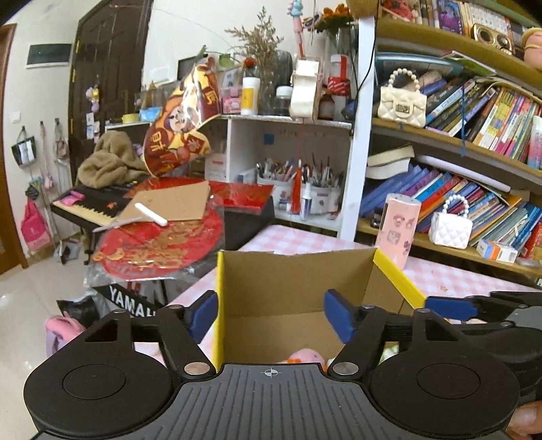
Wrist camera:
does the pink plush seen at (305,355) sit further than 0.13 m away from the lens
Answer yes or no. yes
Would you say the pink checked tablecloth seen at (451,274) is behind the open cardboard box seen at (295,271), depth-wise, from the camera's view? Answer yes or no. yes
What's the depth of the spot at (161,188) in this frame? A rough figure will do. approximately 77 cm
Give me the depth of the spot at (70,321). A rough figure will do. approximately 71 cm
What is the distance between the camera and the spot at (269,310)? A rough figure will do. approximately 38 cm
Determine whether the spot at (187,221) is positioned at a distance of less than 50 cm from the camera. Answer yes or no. no
